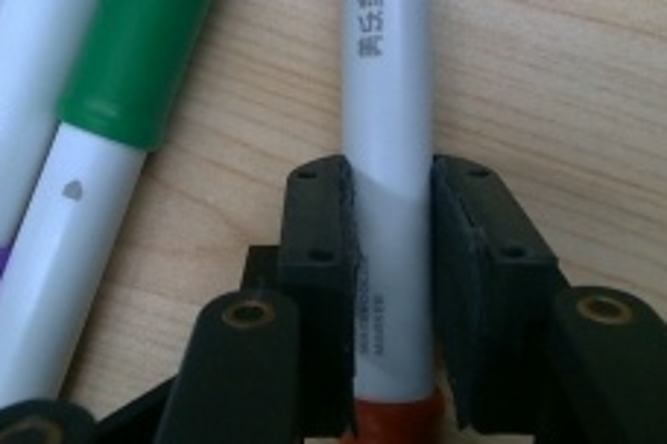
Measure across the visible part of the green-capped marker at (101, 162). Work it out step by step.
Actual span ~ 1.3 cm
Edge pixels: (53, 145), (135, 175)
Apparent span = sqrt((135 - 53)**2 + (175 - 145)**2) = 87 px
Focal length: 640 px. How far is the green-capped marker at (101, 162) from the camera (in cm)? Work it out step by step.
Distance = focal length * actual span / apparent span = 640 * 1.3 / 87 = 9.6 cm
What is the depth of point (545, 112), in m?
0.113
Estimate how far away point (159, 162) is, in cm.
11.4
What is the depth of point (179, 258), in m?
0.113
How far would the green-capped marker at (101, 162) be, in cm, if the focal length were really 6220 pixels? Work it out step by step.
Distance = focal length * actual span / apparent span = 6220 * 1.3 / 87 = 92.9 cm
